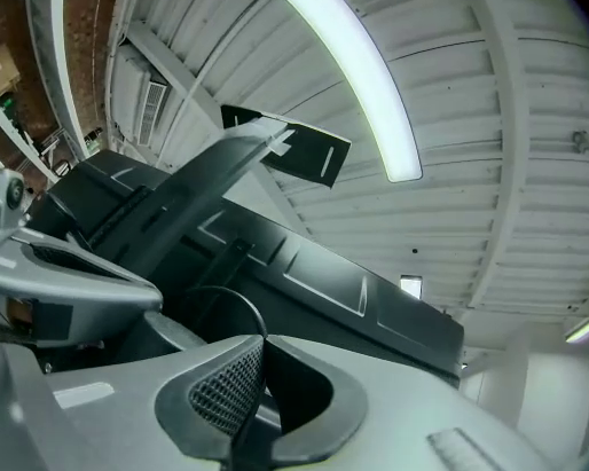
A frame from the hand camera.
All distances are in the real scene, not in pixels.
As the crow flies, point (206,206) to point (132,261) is 8.3 cm.
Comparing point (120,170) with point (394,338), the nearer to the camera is point (394,338).
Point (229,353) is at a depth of 7.1 cm.
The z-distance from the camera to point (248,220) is 28.7 cm.
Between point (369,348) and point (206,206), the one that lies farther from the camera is point (369,348).
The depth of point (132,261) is 10.4 cm.
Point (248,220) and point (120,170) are 37.7 cm apart.
